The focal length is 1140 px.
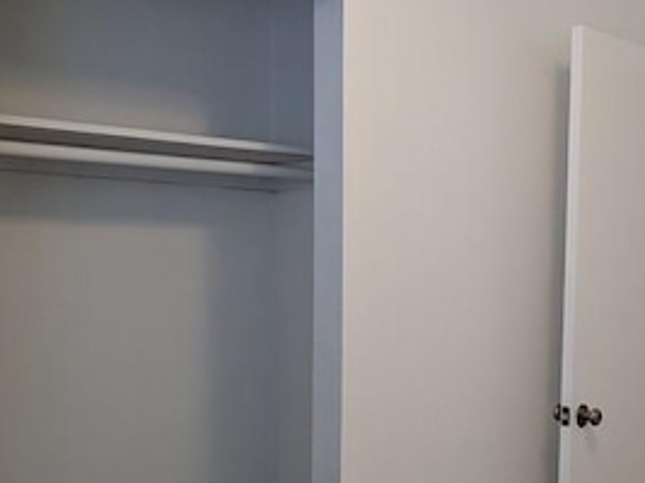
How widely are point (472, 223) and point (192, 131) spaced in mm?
897

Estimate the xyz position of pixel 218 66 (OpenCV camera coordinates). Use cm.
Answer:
(-30, -52, 360)

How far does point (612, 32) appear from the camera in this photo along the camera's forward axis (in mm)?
3619

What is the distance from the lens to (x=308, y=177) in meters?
3.46

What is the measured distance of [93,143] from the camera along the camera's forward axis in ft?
10.3

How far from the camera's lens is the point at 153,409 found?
3.43 metres

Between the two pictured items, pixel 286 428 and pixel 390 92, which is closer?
pixel 390 92

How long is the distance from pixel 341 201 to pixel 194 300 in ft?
2.65

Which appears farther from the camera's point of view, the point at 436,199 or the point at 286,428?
the point at 286,428

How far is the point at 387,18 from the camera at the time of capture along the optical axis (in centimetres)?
300

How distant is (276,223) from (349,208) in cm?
81

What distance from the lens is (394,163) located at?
3.00 meters

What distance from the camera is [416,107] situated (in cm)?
306

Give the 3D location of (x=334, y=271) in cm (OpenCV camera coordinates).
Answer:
(3, 8, 290)

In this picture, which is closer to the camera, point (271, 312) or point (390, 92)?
point (390, 92)

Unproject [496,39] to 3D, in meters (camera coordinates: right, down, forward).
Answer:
(0.49, -0.57, 3.27)

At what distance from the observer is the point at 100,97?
10.9ft

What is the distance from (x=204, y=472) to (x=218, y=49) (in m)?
1.28

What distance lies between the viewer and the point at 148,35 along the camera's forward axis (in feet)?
11.3

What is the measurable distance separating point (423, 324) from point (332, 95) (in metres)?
0.64

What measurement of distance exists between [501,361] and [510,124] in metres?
0.68
